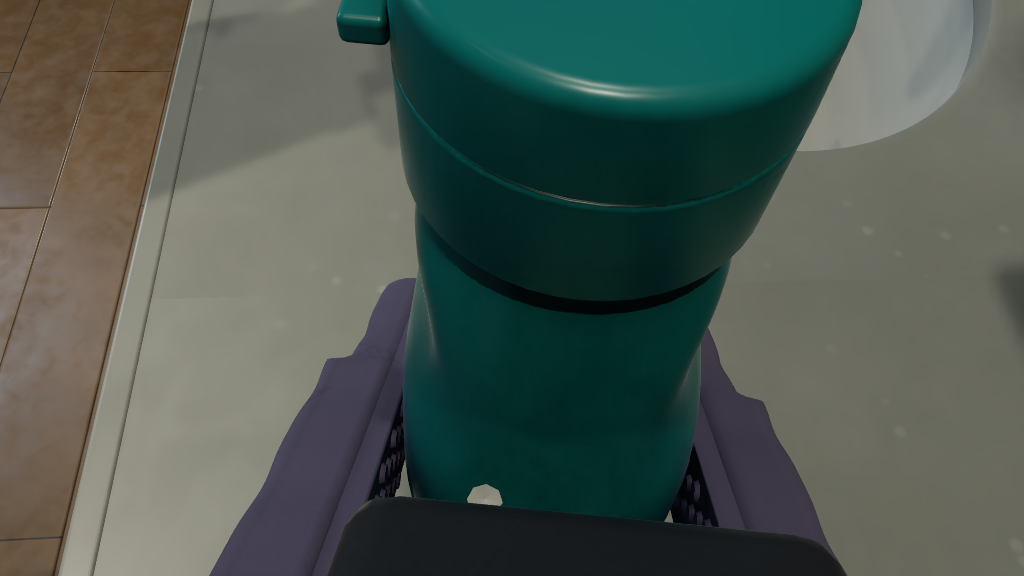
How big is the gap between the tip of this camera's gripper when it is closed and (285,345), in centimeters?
16.6

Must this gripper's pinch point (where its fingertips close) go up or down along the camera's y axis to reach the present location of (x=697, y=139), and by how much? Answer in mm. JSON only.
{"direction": "up", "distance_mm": 19}

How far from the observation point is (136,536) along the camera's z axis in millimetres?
264

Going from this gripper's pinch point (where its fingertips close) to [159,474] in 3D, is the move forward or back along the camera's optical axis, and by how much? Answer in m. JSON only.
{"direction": "forward", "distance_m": 0.107}

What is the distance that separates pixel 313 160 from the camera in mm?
355

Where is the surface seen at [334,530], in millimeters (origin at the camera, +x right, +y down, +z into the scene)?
(-21, 29, 93)

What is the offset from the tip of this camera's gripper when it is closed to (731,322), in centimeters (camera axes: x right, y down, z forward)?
(8.4, 0.6, 15.2)

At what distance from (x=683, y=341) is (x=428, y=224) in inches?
1.24

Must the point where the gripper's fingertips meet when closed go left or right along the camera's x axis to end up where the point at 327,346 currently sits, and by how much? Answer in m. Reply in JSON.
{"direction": "left", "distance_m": 0.078}

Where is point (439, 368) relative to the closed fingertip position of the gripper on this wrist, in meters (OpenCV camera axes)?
(-0.015, 0.001, -0.074)

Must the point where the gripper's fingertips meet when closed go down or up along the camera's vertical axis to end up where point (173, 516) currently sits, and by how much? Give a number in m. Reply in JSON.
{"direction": "down", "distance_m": 0.070}

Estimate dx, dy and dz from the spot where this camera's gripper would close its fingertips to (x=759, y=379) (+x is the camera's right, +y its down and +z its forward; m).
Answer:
(0.091, 0.028, 0.139)

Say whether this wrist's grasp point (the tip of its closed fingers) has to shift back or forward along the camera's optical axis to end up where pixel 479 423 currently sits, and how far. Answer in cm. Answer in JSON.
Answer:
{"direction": "back", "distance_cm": 7.8}

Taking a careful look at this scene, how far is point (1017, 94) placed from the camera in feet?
1.32

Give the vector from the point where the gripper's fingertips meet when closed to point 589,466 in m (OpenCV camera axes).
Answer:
(0.003, 0.012, -0.078)

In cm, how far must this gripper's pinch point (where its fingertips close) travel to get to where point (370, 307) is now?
16.0

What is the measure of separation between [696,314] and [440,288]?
0.03m

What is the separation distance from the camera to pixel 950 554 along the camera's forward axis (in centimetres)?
27.4

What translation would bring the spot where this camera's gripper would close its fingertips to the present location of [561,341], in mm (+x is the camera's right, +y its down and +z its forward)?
(-1, -3, -84)

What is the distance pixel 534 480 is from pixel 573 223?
38 millimetres
